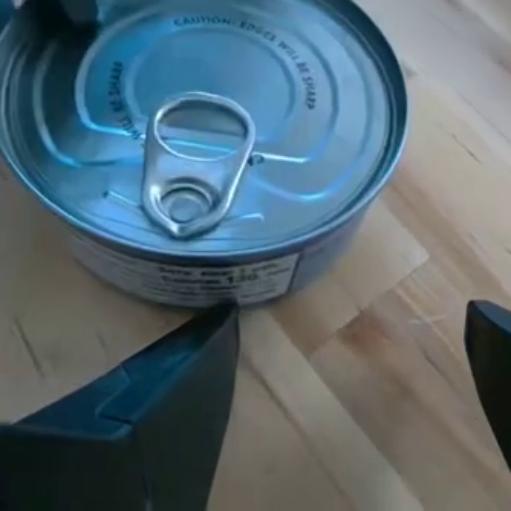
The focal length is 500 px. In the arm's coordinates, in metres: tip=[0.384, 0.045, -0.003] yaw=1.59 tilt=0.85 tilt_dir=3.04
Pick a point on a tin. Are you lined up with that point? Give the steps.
Tin: at (196, 129)
Spot straight below the gripper: (351, 334)
Error right in the picture: about -0.038 m
Error up in the picture: about 0.037 m
Picture right, in the arm's axes = (cos(yaw), sin(yaw)) = (cos(1.59), sin(1.59)) = (-0.019, 1.000)
Picture up, in the arm's axes = (-sin(yaw), cos(yaw)) = (-1.000, -0.019)
Move = error right * picture right + error up * picture up = -0.038 * (-0.019, 1.000) + 0.037 * (-1.000, -0.019) = (-0.036, -0.039) m
New position = tip + move = (0.384, 0.045) + (-0.036, -0.039) = (0.348, 0.006) m
Distance to move = sqrt((-0.036)^2 + (-0.039)^2) = 0.053 m
Lined up (within 0.02 m)? 0.053 >= 0.02, so no
